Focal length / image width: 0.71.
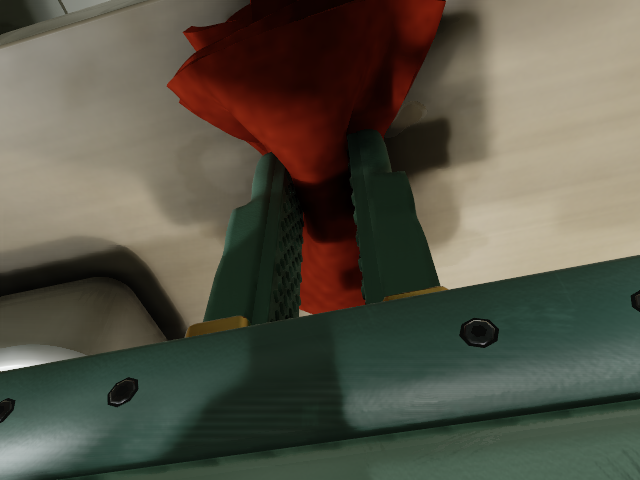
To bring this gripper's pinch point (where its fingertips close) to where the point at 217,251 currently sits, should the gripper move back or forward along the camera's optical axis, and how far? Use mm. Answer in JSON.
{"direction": "forward", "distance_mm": 41}

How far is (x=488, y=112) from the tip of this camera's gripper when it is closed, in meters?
0.058

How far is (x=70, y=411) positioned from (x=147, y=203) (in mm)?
121

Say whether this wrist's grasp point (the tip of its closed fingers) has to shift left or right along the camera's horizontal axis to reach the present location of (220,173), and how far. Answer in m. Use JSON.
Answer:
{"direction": "left", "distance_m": 0.038}

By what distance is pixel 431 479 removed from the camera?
0.046 metres

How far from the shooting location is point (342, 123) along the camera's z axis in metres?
0.119

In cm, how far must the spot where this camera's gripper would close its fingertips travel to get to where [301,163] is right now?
3.0

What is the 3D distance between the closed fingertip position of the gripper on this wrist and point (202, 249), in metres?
0.070

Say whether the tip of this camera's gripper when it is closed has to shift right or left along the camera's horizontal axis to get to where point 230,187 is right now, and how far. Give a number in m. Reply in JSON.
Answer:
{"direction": "left", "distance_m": 0.035}

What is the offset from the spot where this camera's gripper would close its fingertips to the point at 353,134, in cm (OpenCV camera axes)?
(0.9, -0.9, -0.9)

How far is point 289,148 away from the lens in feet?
0.387

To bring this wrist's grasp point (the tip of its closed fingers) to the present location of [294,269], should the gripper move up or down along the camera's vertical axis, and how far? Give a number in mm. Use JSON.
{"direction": "down", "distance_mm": 31}

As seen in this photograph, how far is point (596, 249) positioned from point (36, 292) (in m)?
0.236

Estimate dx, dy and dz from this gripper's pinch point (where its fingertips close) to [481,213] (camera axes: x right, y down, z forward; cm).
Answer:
(6.2, 1.3, 2.9)

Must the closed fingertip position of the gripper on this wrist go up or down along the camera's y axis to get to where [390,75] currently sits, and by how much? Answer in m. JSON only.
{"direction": "up", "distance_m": 0.022}

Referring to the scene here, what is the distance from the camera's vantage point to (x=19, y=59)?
0.144m

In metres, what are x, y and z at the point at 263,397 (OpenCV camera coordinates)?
(-0.007, 0.020, 0.060)

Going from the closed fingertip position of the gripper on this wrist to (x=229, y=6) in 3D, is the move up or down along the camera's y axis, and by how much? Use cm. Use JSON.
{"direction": "up", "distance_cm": 4.4}

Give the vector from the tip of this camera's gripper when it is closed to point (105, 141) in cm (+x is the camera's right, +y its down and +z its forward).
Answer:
(-7.6, -1.1, 1.0)

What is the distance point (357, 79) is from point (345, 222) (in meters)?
0.041
